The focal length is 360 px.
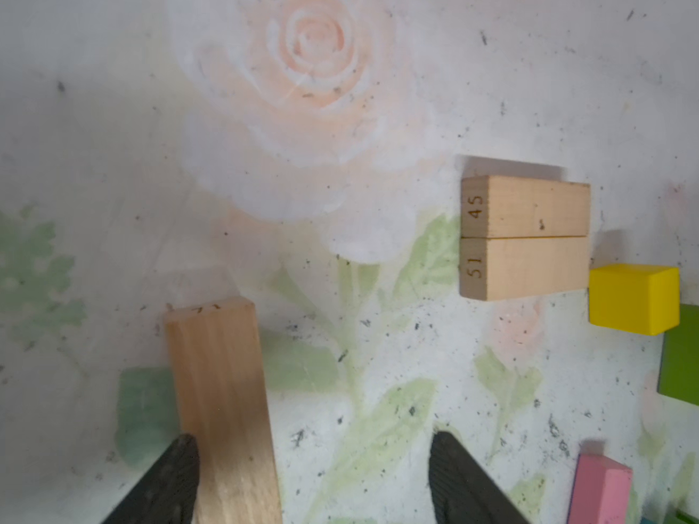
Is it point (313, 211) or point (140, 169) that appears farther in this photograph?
point (313, 211)

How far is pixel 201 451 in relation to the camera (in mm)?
99

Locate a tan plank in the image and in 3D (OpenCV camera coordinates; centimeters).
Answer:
(224, 431), at (-3.7, 4.6, 10.2)

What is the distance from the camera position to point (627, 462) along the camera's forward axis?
25.8 centimetres

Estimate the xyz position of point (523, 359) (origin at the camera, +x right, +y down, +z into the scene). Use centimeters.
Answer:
(8.8, 4.6, 19.4)

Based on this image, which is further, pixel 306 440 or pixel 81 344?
pixel 306 440

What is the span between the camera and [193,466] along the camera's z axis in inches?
3.55

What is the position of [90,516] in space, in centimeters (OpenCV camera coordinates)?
(-7.4, 6.8, 9.7)

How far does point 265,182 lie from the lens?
11.8 centimetres

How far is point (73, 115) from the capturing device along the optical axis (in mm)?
89

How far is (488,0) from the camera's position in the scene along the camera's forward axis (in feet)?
0.551

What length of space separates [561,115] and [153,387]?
0.225m

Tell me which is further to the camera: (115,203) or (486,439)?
(486,439)

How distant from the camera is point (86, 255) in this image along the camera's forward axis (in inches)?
3.64

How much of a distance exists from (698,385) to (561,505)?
0.125m

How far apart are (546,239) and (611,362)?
0.391 feet

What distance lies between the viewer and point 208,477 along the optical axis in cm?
10.1

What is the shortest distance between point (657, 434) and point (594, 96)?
8.80 inches
